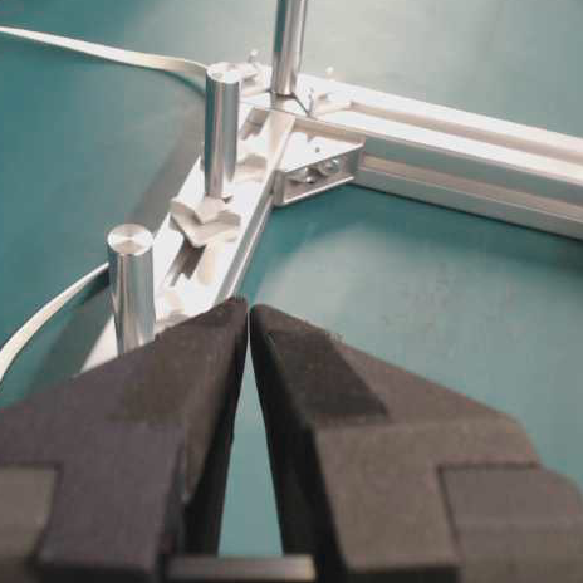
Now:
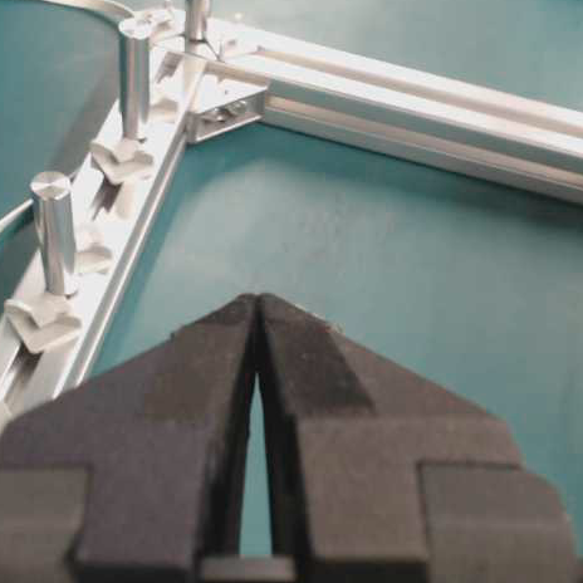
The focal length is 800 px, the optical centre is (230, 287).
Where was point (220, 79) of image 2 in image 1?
[310, 137]
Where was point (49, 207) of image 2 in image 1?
[127, 265]
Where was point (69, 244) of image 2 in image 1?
[148, 309]
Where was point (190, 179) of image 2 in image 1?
[276, 245]
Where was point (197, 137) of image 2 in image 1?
[285, 199]
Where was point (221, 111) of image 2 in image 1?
[311, 171]
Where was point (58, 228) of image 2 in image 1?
[136, 289]
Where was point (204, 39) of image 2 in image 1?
[292, 94]
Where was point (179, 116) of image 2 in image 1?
[267, 174]
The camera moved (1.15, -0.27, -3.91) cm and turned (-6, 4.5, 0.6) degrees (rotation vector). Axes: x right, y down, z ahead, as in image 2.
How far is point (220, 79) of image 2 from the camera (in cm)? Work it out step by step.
In image 1: (310, 137)
Lens distortion: small
Corrected for the turn = (310, 137) rotated by (6, -4.5, -0.6) degrees = (246, 49)
Parallax in y = 49 - 79 = -30 px
Pixels from centre = 49 - 287 = -238 px
Depth = (focal length * move down - pixels from centre * move ahead) / parallax = (800 * (-0.27) - (-238) * (-3.91)) / (-30) = (-216 - 930.58) / (-30) = -1146.58 / (-30) = 38.2 cm
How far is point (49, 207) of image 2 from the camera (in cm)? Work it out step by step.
In image 1: (127, 265)
Lens distortion: small
Corrected for the turn = (127, 265) rotated by (6, -4.5, -0.6) degrees = (60, 181)
Parallax in y = 181 - 207 = -26 px
Pixels from centre = 181 - 287 = -106 px
Depth = (focal length * move down - pixels from centre * move ahead) / parallax = (800 * (-0.27) - (-106) * (-3.91)) / (-26) = (-216 - 414.46) / (-26) = -630.46 / (-26) = 24.2 cm
